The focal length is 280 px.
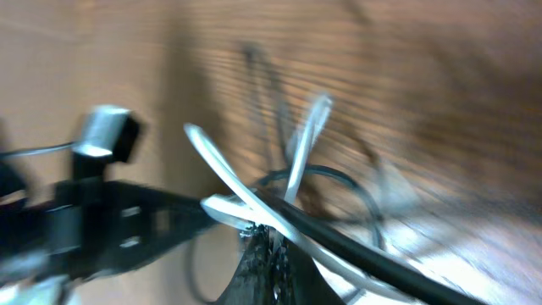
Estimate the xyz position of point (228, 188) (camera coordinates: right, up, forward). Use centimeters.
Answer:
(-3.4, -3.1, 23.0)

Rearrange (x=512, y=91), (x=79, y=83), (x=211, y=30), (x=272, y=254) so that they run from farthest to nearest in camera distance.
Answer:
1. (x=79, y=83)
2. (x=211, y=30)
3. (x=512, y=91)
4. (x=272, y=254)

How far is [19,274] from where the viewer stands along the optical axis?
0.626 ft

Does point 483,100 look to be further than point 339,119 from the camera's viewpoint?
No

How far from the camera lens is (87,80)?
0.552 m

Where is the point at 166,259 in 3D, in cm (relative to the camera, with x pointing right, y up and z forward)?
(-11.7, -12.4, 31.2)

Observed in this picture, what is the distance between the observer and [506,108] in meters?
0.106

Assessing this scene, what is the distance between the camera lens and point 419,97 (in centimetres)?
12.8

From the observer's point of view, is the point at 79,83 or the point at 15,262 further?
the point at 79,83

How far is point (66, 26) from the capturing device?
565mm

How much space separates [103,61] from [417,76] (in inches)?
20.07

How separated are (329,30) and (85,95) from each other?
0.579 meters

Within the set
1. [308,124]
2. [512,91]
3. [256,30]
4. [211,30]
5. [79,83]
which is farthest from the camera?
[79,83]

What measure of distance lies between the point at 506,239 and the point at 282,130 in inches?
4.96

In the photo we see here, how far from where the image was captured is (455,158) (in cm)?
11.8

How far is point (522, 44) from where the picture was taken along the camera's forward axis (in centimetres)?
10.3

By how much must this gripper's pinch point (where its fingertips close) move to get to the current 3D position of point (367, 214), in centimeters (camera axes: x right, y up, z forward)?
(5.3, 0.1, 5.2)

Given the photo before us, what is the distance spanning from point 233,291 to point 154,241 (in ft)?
0.533

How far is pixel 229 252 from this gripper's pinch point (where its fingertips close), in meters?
0.147

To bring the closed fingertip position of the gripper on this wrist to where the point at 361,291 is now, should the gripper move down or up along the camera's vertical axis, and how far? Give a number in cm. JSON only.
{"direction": "down", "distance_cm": 4.0}

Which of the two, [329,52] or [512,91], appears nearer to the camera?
[512,91]

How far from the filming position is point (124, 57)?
403 millimetres

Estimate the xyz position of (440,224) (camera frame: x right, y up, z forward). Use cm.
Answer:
(7.7, -3.3, 12.2)

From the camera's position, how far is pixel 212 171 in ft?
0.805

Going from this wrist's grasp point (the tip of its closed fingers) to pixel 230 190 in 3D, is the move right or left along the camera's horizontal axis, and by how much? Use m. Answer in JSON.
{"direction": "left", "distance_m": 0.031}

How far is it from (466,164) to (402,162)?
0.026 meters

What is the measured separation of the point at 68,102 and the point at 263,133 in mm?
608
